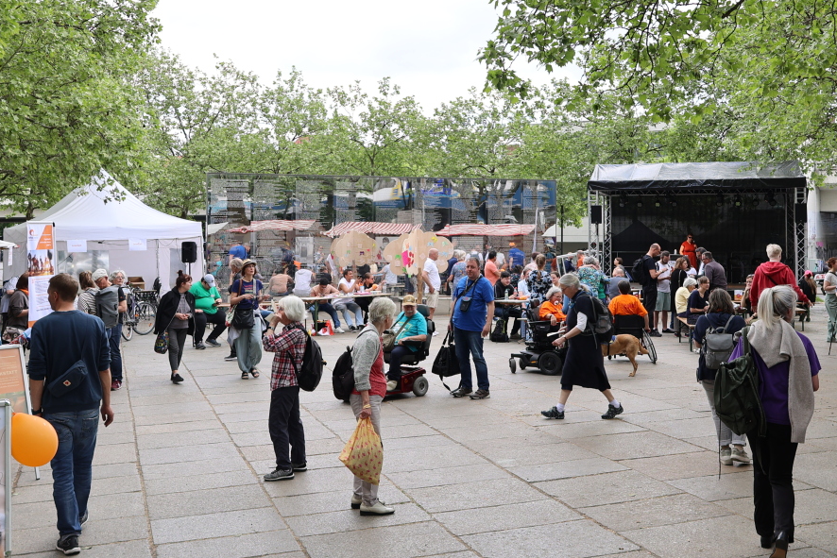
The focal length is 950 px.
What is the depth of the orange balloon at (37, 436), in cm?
559.4
